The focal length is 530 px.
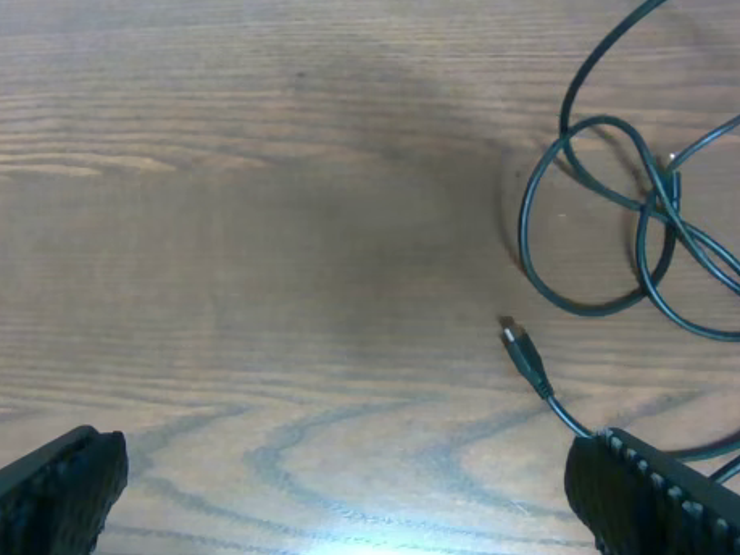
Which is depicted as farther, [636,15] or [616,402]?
[636,15]

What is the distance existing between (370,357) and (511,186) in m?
0.164

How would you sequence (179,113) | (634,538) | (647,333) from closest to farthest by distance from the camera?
(634,538) → (647,333) → (179,113)

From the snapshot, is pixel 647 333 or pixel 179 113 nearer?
pixel 647 333

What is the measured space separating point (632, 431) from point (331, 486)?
196 mm

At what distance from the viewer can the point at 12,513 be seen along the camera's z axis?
0.071m

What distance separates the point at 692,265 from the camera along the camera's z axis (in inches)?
14.58

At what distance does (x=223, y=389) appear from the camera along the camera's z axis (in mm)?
353

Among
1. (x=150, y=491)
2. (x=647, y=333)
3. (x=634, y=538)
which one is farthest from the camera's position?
(x=647, y=333)

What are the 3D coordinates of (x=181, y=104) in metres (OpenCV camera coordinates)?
(-0.154, -0.141, 0.420)

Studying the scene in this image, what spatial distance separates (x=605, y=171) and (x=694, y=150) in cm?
6.8

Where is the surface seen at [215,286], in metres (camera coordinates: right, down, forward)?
(-0.112, 0.006, 0.374)

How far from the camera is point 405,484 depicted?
33.3 centimetres

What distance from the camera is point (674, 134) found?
401mm

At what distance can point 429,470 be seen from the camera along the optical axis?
0.336 metres

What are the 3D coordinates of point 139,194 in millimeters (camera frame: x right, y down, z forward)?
(-179, -64, 397)

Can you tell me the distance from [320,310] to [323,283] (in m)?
0.020

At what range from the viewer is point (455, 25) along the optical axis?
0.436m

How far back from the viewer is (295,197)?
0.393 m

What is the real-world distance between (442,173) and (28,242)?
0.320 m

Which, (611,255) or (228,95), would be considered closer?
(611,255)

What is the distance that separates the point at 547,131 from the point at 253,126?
228 millimetres

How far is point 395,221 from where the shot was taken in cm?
38.5
